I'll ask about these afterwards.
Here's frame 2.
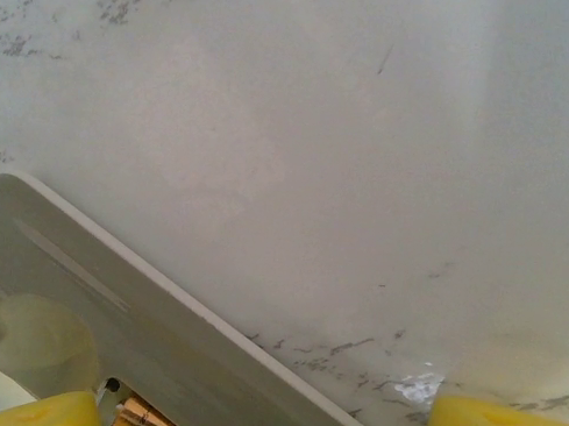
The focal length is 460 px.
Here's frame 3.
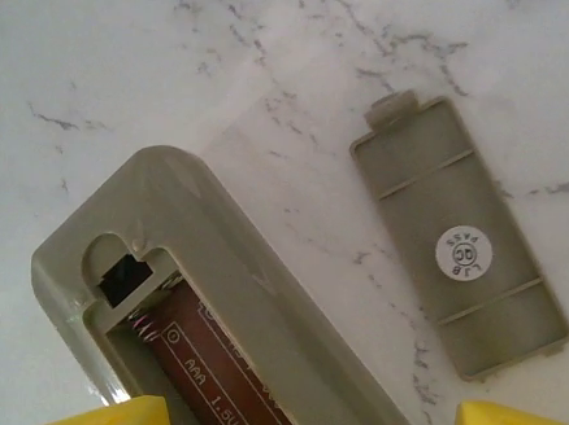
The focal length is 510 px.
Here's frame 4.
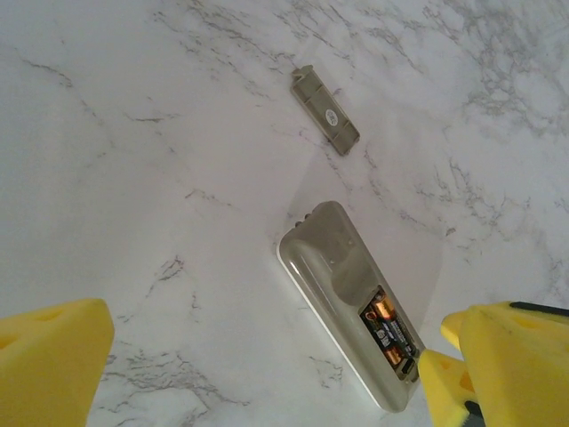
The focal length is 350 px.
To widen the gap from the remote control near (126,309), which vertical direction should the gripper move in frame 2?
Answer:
down
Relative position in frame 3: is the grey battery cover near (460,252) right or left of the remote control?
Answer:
right
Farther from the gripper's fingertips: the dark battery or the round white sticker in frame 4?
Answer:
round white sticker
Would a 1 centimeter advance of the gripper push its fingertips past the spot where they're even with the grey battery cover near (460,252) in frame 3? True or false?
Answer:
False.
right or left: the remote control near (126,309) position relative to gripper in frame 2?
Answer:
left
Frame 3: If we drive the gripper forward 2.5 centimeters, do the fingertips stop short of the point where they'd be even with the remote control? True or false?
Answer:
False.
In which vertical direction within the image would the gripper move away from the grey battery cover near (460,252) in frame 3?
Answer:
down
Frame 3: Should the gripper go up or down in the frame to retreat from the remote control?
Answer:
down
